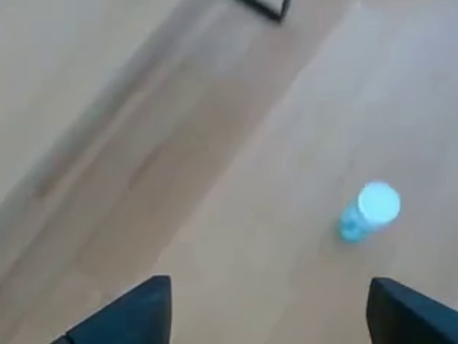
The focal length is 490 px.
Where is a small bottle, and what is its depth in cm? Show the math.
Pixel: (373, 211)
Opposite edges: (353, 202), (383, 226)
Span in the image = sqrt((383 - 353)^2 + (226 - 202)^2) = 38 px
Actual span ≈ 2.4 cm
Depth = focal length * actual span / span in the image = 490 * 2.4 / 38 = 30.9 cm
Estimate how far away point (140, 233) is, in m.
0.352
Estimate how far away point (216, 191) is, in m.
0.363
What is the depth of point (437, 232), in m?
0.362
